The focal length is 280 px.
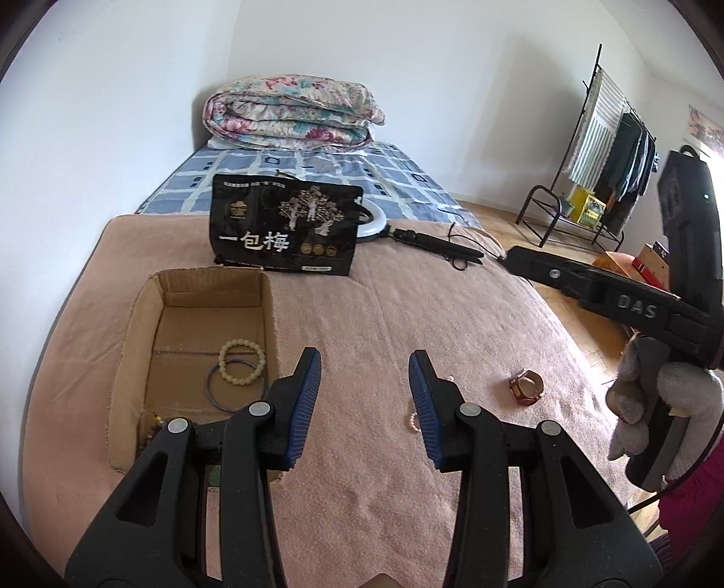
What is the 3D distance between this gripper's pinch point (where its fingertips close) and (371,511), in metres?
0.202

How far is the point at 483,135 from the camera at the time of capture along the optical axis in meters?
1.604

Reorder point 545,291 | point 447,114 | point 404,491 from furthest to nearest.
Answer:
point 447,114 → point 545,291 → point 404,491

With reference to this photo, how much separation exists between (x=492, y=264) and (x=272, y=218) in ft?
1.639

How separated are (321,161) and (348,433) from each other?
3.081ft

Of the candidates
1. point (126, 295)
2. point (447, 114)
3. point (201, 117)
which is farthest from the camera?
point (447, 114)

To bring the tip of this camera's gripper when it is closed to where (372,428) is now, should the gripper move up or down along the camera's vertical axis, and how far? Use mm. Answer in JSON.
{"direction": "down", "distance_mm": 123}

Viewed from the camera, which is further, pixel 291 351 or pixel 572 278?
pixel 291 351

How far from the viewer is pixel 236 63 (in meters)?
1.010

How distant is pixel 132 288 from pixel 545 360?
0.708m

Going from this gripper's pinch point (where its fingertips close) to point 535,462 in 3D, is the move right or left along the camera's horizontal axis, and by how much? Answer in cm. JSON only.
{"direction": "right", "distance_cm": 4.7}

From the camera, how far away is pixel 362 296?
44.0 cm

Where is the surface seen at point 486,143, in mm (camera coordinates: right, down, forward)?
(871, -1000, 1650)

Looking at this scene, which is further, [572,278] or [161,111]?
[161,111]

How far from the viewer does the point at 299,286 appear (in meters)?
0.426

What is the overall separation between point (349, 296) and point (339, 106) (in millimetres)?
868

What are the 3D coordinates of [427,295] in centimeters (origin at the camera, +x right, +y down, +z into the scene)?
(11.1, 1.7, 47.7)

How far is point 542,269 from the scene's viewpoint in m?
0.144

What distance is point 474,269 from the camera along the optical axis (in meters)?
0.580

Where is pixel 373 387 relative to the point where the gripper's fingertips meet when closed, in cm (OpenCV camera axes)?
(1.3, 8.8, 18.9)

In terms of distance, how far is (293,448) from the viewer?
7.1 cm

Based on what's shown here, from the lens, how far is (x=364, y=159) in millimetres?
1100

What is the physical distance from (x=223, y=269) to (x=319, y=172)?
65.4cm

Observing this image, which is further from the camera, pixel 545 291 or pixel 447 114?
pixel 447 114

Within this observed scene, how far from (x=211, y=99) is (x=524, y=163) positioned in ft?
6.986

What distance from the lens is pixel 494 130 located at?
158.3cm

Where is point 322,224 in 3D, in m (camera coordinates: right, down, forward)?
(-0.063, -0.094, 0.420)
